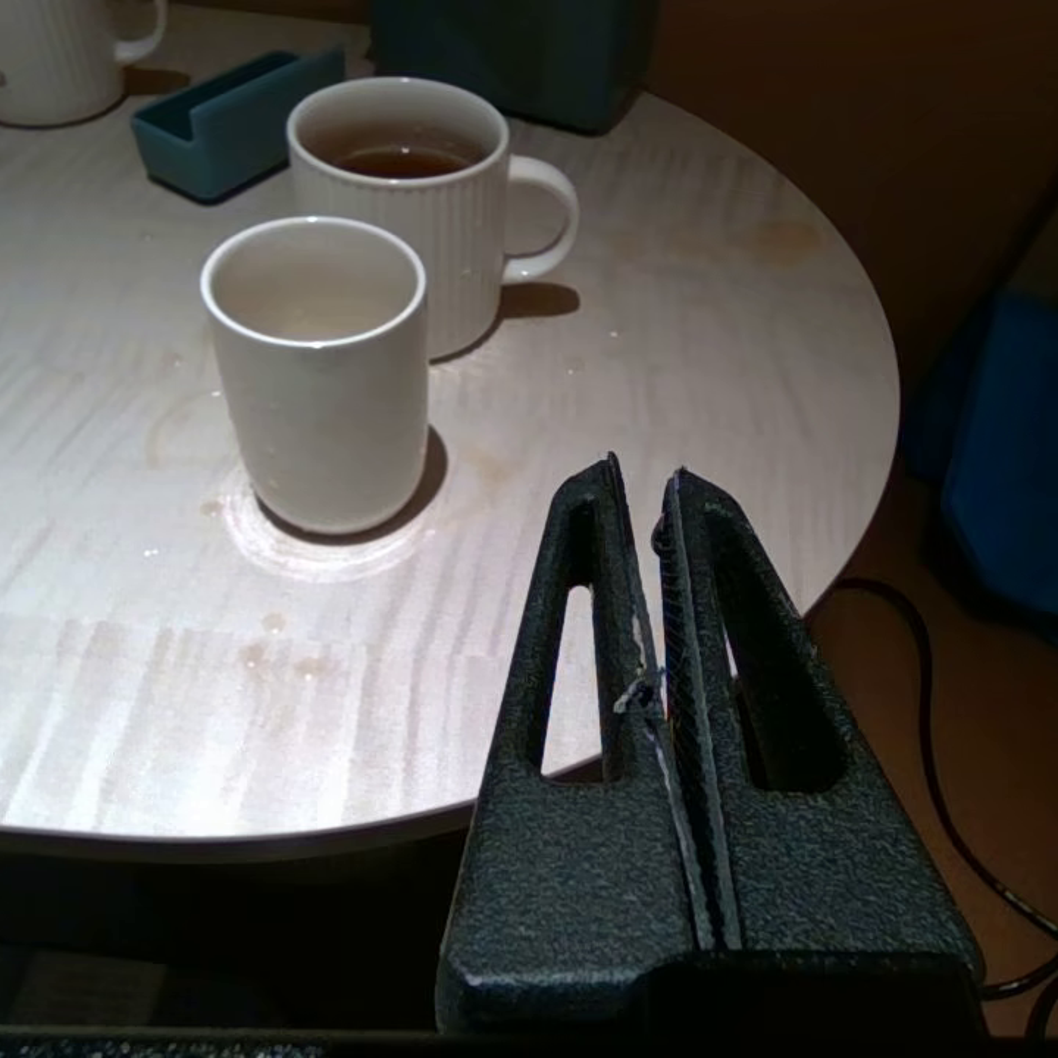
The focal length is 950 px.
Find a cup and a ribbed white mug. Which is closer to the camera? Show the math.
Cup: pixel (371, 127), depth ≈ 41.2 cm
Ribbed white mug: pixel (37, 53), depth ≈ 51.9 cm
Comparison: 41.2 < 51.9
Closer: cup
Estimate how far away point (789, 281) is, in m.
0.523
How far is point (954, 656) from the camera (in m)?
0.742
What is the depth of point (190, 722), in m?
0.318
